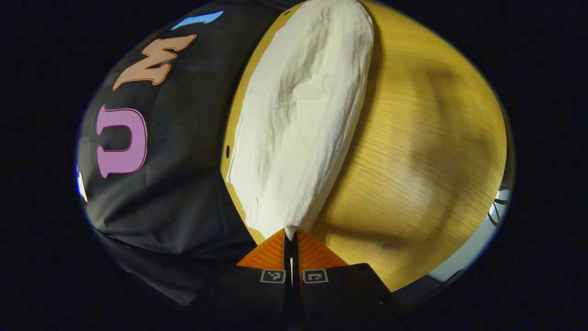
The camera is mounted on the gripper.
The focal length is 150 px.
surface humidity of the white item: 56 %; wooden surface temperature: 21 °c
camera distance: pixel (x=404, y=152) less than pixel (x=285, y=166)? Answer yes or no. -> yes
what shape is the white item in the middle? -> long with a rounded end
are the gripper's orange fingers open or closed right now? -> closed together
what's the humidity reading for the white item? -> 56 %
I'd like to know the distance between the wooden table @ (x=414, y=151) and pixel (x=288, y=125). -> about 168 mm
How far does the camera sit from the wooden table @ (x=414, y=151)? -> about 87 mm
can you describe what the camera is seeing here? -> a fisheye view looks down at a light wood surface with a long, wrinkled white cloth-like item lying on it. to the left is something black with big colourful letters on it, and the tips of an orange and black gripper show at the bottom. the edges of the frame are dark.
